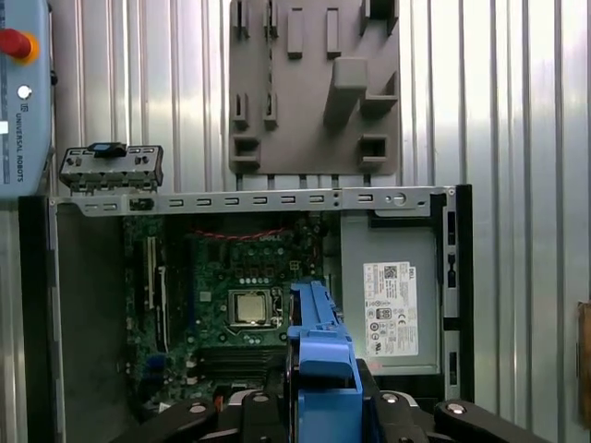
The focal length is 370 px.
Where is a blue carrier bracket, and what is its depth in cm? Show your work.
Position in the image: (331, 401)
Opposite edges: (298, 365), (354, 360)
Size in pixels = sqrt((354 - 298)**2 + (365 - 360)**2) = 56 px
Physical size ~ 1.9 cm
Distance = focal length * physical size / size in pixels = 370 * 1.9 / 56 = 12.6 cm
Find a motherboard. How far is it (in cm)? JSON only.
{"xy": [210, 279], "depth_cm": 44.3}
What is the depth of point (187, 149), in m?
0.457
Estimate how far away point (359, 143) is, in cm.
43.7
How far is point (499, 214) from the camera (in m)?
0.451
